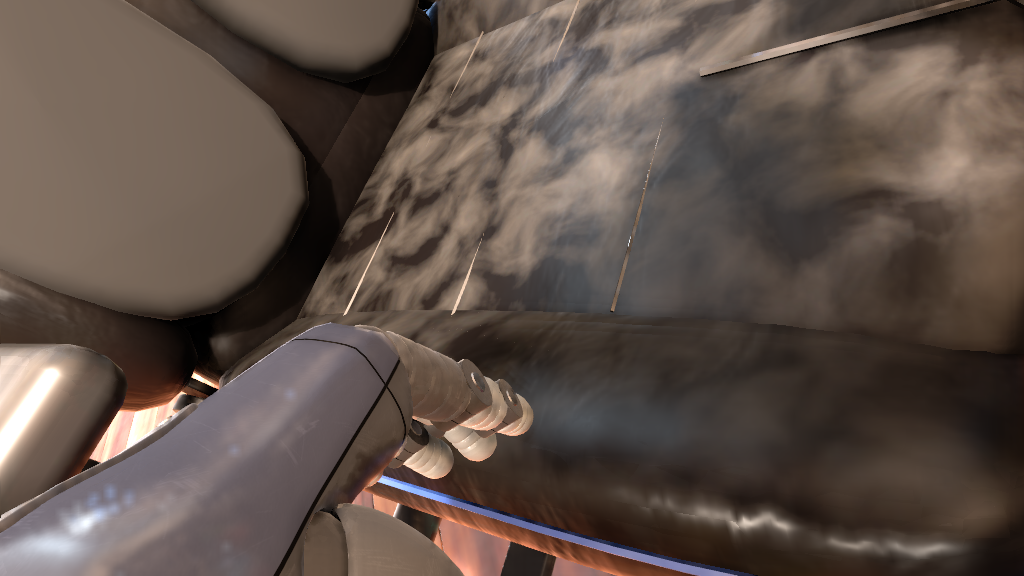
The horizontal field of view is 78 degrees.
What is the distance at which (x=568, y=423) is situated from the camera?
0.27 m

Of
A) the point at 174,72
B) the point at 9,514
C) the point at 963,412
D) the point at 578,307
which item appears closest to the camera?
the point at 9,514

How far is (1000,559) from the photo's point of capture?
189mm

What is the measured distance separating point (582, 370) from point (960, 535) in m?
0.15

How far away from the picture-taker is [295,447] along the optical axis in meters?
0.10

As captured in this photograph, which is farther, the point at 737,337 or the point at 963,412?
the point at 737,337

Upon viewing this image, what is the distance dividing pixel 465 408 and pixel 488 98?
16.45 inches

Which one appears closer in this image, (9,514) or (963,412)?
(9,514)

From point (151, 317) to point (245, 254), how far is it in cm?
7.7

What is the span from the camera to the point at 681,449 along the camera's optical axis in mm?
238

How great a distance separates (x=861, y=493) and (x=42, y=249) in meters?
0.46

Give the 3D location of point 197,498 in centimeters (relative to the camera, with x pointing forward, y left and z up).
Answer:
(7.8, 3.9, -2.6)

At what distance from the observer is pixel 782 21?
0.38 meters

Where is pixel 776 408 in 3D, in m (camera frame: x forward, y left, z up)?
(0.236, -0.099, -0.045)

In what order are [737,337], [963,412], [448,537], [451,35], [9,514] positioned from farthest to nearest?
[448,537], [451,35], [737,337], [963,412], [9,514]

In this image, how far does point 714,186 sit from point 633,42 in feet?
0.57

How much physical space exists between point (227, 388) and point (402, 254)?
38.1 cm

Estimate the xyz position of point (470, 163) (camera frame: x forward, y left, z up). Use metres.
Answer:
(0.499, 0.033, 0.099)

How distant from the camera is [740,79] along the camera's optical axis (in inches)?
14.63

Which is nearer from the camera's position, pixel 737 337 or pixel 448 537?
pixel 737 337

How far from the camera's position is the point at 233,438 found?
0.09 metres

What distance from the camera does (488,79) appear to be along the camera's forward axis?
564mm

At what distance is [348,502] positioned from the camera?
105 millimetres
